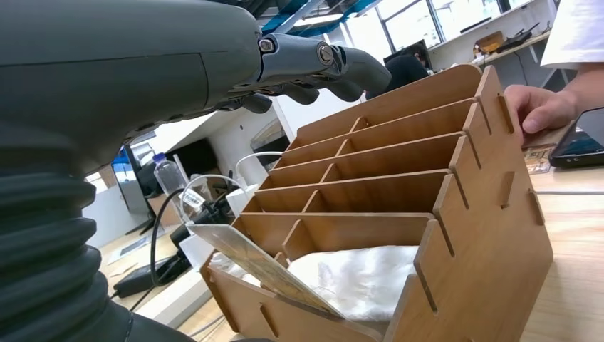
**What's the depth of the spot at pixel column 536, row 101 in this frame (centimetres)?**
33.9

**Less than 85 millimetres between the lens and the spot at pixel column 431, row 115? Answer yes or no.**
no

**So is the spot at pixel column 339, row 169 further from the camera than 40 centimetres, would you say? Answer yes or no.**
no

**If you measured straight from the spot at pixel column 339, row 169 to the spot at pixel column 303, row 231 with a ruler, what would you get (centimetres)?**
4.7

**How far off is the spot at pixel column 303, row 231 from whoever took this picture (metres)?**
0.180

